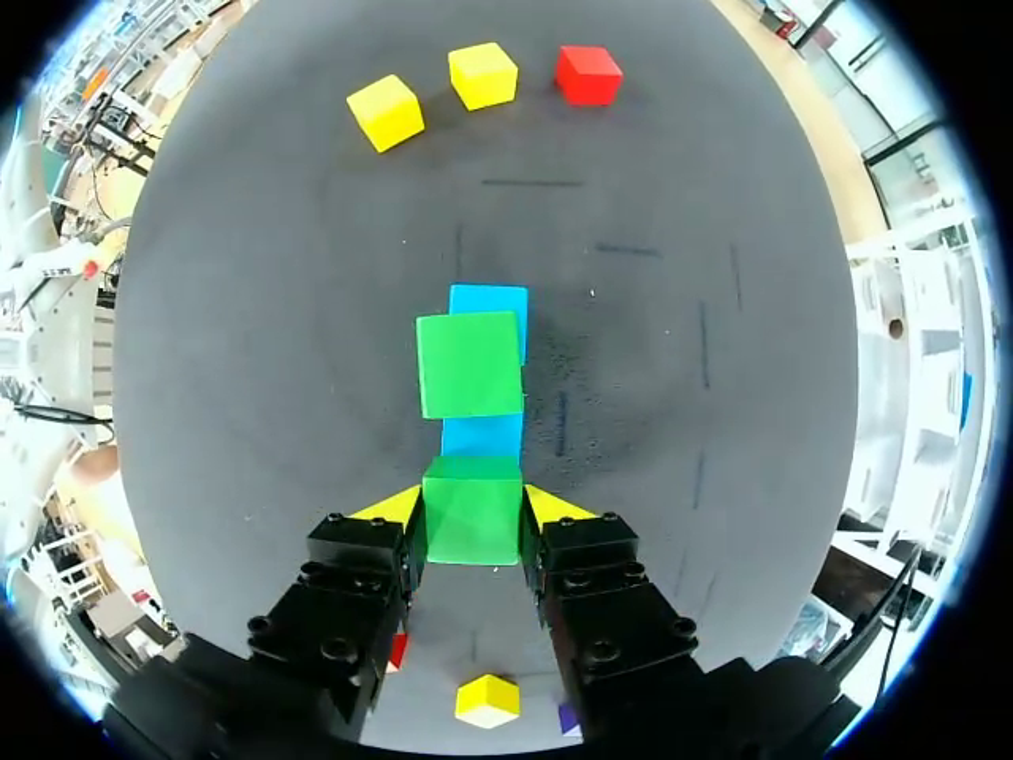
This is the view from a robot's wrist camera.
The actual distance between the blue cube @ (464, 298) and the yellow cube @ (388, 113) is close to 111 mm.
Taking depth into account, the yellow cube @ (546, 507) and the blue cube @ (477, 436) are 45 mm apart.
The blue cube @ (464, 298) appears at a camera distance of 124 mm.
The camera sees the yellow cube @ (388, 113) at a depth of 128 mm.
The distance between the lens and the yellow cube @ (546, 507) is 86 mm.
